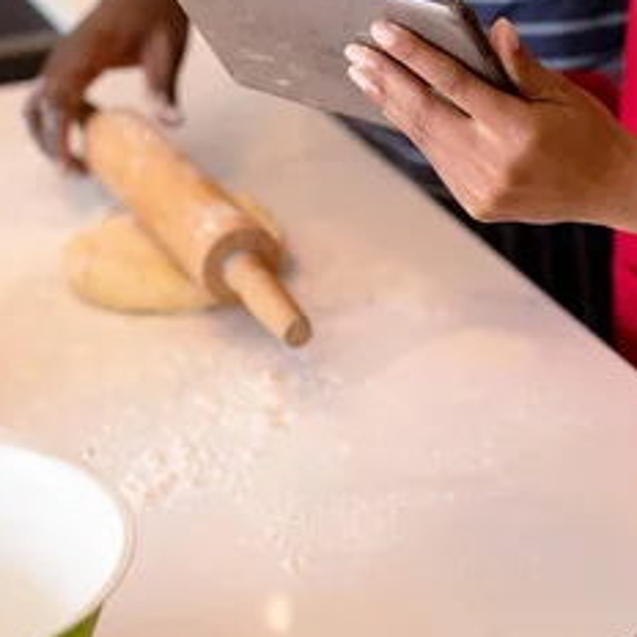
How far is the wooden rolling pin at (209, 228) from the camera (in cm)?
117.9
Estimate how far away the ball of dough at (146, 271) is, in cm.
118.6
